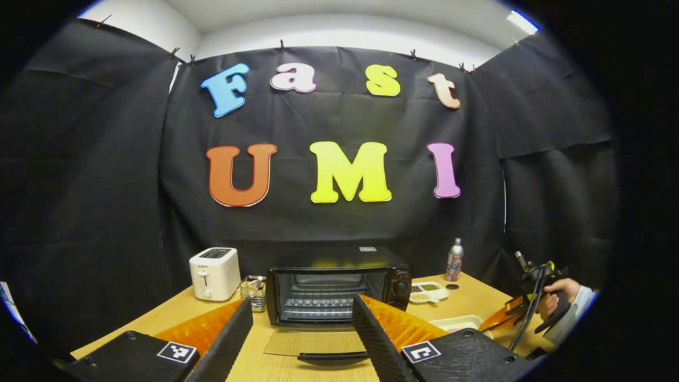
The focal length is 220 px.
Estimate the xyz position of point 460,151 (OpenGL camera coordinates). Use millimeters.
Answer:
(596, 227, -928)

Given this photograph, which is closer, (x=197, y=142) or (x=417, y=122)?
(x=197, y=142)

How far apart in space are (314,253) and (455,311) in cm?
45.9

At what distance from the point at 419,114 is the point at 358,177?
0.491 m

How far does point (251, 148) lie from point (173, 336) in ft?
2.849

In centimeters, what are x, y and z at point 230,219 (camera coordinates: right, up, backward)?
(-42.9, -12.3, -77.4)

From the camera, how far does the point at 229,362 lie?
0.066 m

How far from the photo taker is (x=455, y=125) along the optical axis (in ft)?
3.053

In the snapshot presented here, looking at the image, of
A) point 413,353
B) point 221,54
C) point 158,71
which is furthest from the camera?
point 221,54

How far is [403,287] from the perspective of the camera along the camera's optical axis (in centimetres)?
42.0

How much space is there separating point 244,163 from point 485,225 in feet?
3.776

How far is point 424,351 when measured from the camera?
0.194 ft

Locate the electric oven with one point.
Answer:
(338, 285)

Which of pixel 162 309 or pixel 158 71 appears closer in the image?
pixel 162 309

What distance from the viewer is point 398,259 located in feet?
1.568

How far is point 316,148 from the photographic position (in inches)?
34.44

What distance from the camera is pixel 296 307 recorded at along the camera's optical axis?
1.508 ft

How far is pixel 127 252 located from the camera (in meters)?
0.476
